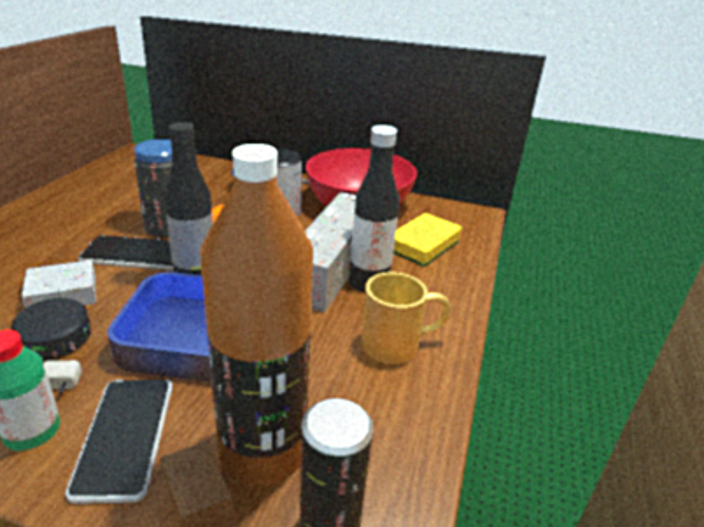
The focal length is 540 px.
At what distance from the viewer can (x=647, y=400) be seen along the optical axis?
1.126 meters

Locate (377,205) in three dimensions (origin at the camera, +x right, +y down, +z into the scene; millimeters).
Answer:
(32, -75, 709)

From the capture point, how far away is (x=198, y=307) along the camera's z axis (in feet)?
2.365

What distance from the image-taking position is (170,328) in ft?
2.231

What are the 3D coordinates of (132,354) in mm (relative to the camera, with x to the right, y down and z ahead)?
(-249, 103, 600)

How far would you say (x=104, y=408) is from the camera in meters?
0.555

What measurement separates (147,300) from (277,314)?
0.374 m

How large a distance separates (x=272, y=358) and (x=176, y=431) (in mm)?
197

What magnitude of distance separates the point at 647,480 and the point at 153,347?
0.928 metres

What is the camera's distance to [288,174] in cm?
89.8

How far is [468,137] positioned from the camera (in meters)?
1.120

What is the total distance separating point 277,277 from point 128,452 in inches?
10.57

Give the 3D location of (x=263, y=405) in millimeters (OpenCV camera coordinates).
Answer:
(-74, 118, 450)

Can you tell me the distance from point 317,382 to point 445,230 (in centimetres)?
38.5

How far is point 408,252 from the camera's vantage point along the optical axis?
859 mm

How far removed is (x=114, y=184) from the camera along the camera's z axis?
103.2 centimetres

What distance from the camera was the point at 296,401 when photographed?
18.55 inches

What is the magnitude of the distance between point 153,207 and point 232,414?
1.586 ft
